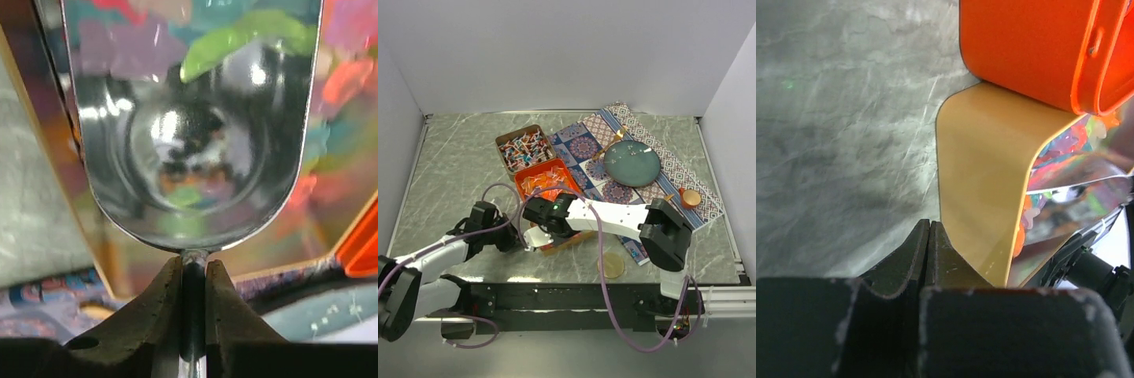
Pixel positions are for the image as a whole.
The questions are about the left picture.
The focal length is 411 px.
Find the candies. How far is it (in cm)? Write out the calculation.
Location: (233, 32)
Endpoints: (186, 54), (314, 25)
Size in the image = √((314 - 186)² + (54 - 25)²) = 131 px
Real size ≈ 3.2 cm
Distance from the camera = focal length · real size / size in the image = 411 · 3.2 / 131 = 10.0 cm
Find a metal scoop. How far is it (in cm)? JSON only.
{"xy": [191, 147], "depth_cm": 10.9}
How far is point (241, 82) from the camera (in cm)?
10.4
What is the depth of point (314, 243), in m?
0.210
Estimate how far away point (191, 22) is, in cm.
9.6
